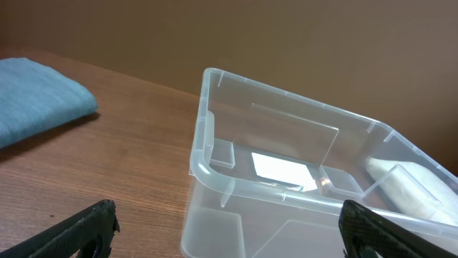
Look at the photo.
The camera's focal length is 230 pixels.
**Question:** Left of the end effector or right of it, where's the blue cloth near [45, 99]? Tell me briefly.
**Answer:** Left, as far as I can tell.

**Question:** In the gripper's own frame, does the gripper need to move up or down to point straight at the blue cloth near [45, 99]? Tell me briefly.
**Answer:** It's down.

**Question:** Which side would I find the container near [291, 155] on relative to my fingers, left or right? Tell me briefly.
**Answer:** Right, that's it.

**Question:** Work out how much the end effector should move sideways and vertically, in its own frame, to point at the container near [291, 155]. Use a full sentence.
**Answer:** The gripper should go 12.9 centimetres to the right and 18.9 centimetres down.

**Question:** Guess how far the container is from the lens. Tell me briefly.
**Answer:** Its depth is about 48.5 centimetres.

